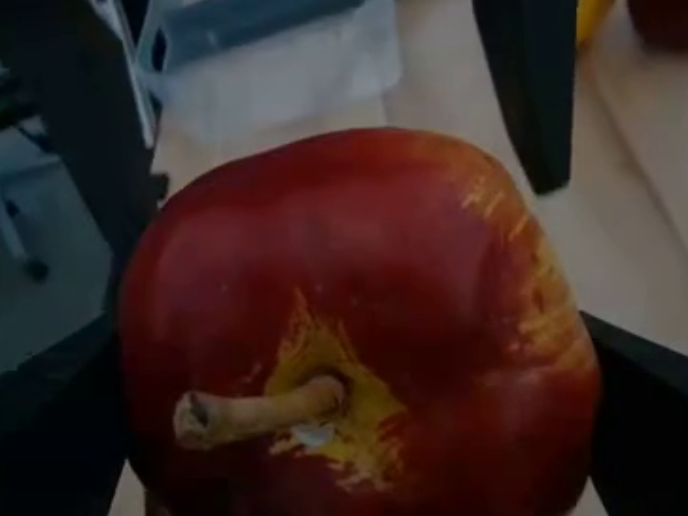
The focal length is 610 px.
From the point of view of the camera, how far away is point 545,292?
0.085 m

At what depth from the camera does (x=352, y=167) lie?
85mm

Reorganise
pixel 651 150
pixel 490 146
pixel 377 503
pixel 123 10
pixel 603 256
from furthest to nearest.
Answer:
pixel 123 10 → pixel 490 146 → pixel 651 150 → pixel 603 256 → pixel 377 503

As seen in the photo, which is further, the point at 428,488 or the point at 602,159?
the point at 602,159

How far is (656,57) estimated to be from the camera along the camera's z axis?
0.405 m

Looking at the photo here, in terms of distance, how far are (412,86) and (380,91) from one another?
2.4 cm

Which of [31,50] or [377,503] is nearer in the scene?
[377,503]

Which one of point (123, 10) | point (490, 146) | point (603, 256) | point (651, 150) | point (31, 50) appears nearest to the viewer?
point (31, 50)

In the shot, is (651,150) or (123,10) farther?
(123,10)

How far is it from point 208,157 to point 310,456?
1.400 ft

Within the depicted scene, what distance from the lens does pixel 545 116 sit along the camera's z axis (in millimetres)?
114

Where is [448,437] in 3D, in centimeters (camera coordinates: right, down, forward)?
(1.3, 2.2, 7.9)

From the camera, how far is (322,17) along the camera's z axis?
54.7cm

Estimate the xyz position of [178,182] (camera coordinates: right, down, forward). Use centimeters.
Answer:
(-13.0, -6.0, 47.3)

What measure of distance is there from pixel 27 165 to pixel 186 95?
1.715 m

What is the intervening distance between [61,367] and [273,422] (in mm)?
29

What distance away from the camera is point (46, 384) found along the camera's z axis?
7.3 cm

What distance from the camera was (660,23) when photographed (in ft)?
1.232

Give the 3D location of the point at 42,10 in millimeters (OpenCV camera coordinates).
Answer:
(-57, -47, 110)

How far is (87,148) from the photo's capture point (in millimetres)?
114

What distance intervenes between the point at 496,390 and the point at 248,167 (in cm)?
4.6

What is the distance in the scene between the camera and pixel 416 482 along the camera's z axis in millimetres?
79

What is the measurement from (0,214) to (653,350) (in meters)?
2.051
